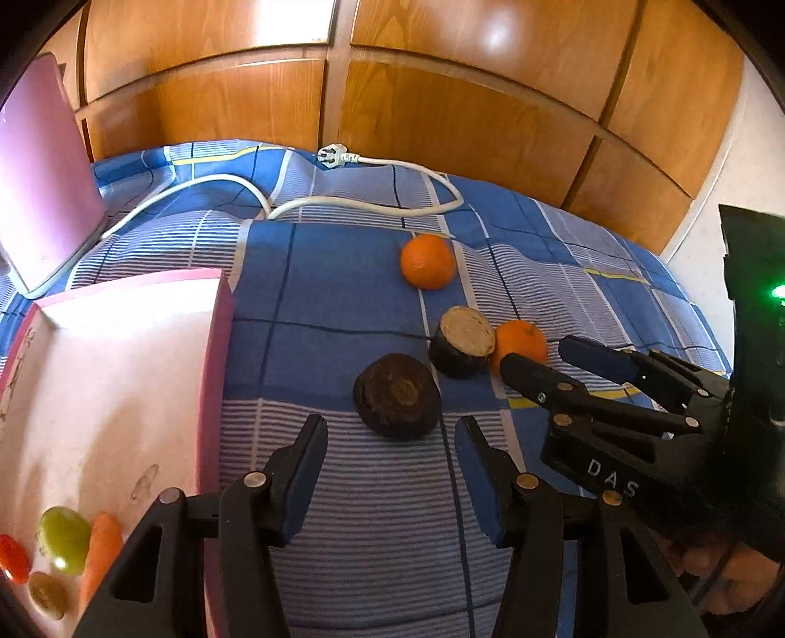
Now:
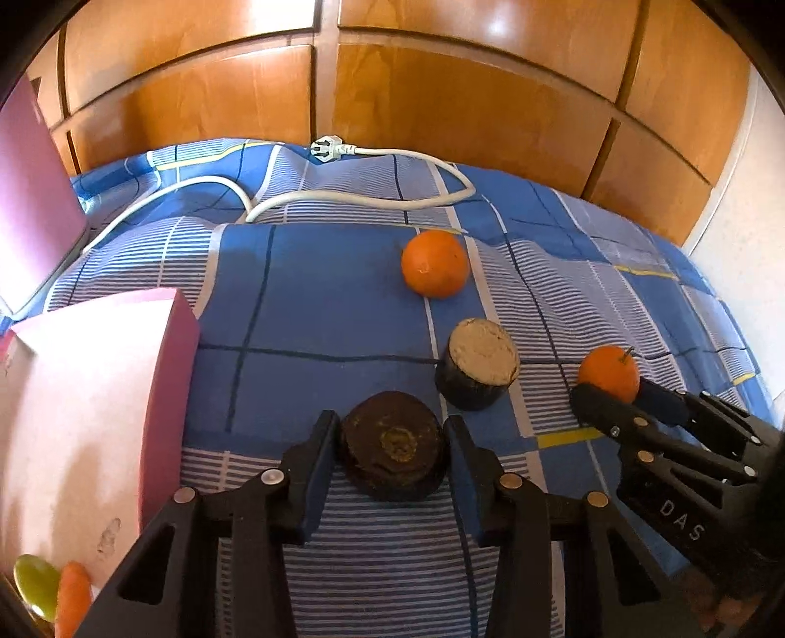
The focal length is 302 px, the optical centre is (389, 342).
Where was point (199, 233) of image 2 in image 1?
[227, 226]
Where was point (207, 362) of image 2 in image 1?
[242, 331]
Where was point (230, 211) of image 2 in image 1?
[247, 208]
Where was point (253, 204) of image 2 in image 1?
[270, 203]
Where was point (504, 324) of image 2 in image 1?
[483, 312]
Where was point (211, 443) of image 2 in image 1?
[246, 394]
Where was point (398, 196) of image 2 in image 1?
[396, 204]
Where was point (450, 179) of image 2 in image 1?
[441, 190]
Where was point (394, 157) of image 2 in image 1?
[393, 168]
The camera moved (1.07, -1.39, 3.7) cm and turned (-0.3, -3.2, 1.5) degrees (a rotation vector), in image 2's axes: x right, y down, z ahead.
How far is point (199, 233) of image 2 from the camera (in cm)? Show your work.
Match in image 1: (227, 226)
Lens distortion: too large to triangulate
Estimated depth: about 15.5 cm
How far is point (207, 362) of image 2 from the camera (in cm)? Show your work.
Match in image 1: (242, 331)
Lens distortion: too large to triangulate
Estimated depth: about 12.5 cm
